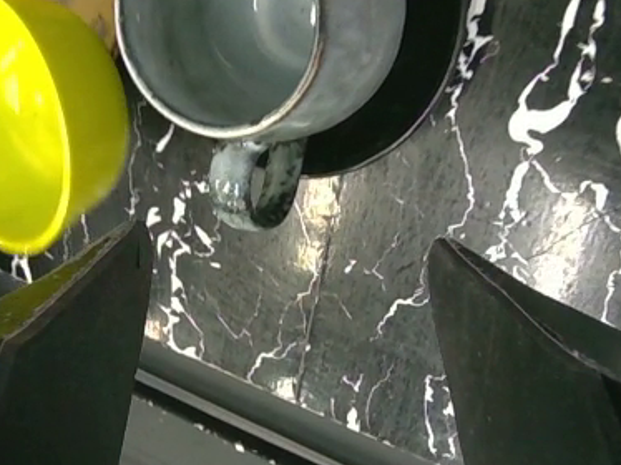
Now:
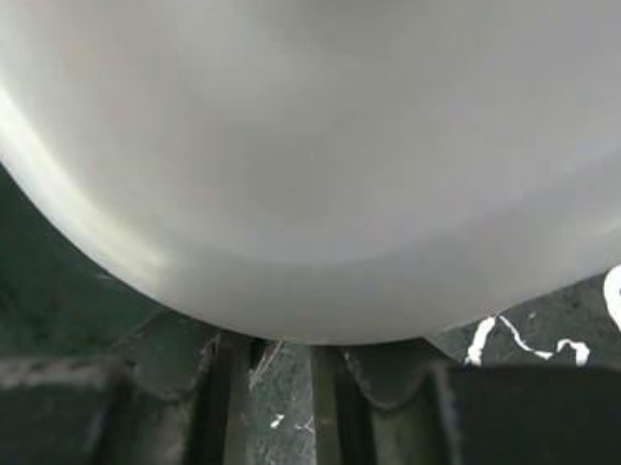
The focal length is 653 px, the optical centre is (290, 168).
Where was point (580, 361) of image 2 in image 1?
[598, 204]
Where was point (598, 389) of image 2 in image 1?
on the gripper
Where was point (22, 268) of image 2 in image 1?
[177, 58]
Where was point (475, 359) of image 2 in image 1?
[511, 204]
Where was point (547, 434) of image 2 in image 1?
on the gripper
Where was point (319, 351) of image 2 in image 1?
on the gripper
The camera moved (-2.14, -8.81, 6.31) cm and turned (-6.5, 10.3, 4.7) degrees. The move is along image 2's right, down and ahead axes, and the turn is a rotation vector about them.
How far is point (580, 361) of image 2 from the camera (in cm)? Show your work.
In image 1: (598, 204)
Lens distortion: small
With the camera's turn undone = (598, 204) rotated by (6.5, -10.3, -4.7) degrees = (464, 111)
Parallax in y = 111 - 361 = -250 px
Pixels from centre = 111 - 168 = -57 px
Depth = (focal length × move down - pixels from centre × move ahead) / parallax = (653 × (-8.81) - (-57) × 6.31) / (-250) = (-5752.93 - (-359.67)) / (-250) = -5393.26 / (-250) = 21.6 cm
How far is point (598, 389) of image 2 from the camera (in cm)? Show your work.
In image 1: it moves with the camera, so can't triangulate
Depth by eye ≈ 3.3 cm
